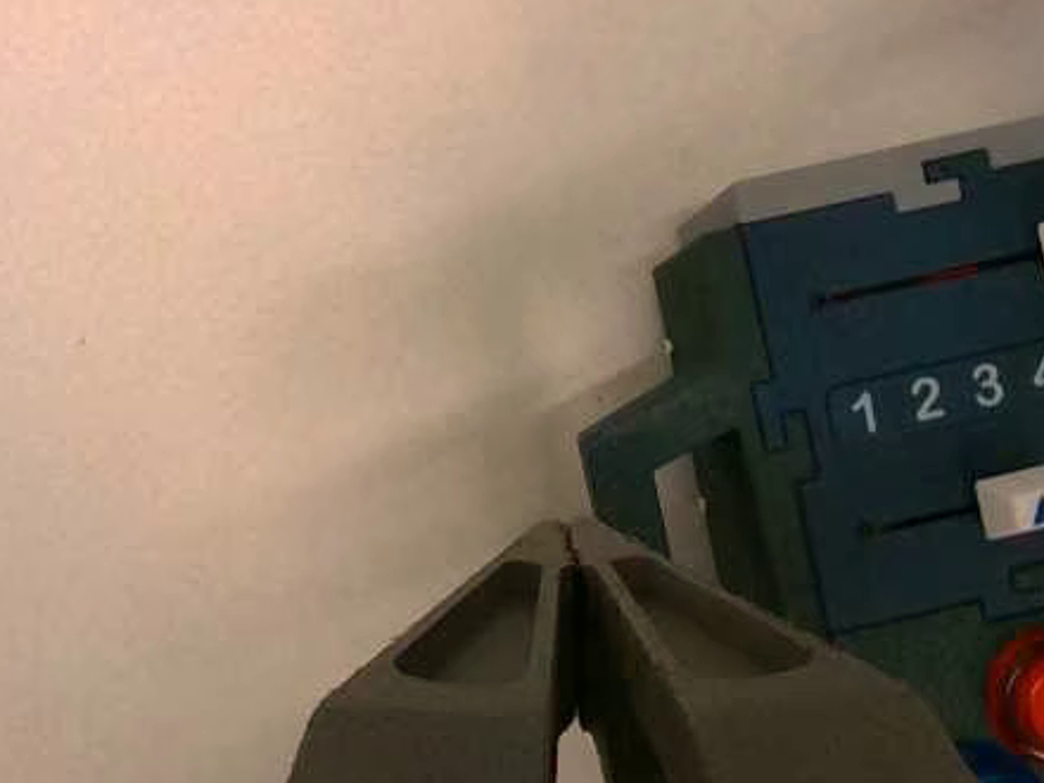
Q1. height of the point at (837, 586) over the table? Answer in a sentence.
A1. Measured up from the table, the point at (837, 586) is at 3.4 inches.

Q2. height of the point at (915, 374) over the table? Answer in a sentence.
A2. Measured up from the table, the point at (915, 374) is at 3.4 inches.

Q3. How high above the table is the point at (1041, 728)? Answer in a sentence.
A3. Measured up from the table, the point at (1041, 728) is at 3.7 inches.

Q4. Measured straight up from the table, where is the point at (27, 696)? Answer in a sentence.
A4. The point at (27, 696) is 0.0 inches above the table.

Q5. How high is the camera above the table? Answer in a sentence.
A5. The camera is 12.9 inches above the table.

